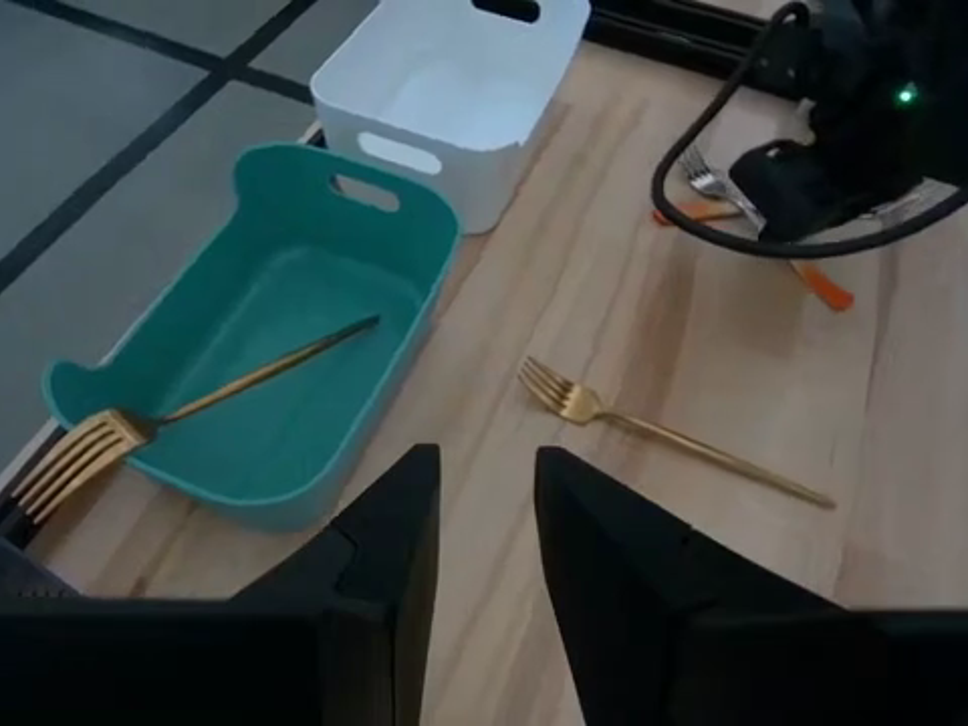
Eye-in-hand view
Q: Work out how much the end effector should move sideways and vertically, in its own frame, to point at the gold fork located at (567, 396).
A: right by 2.5 inches, down by 3.6 inches
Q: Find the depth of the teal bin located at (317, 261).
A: 17.0 inches
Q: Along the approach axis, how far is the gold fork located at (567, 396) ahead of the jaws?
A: 10.3 inches
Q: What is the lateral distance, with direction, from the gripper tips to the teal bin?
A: left by 3.6 inches
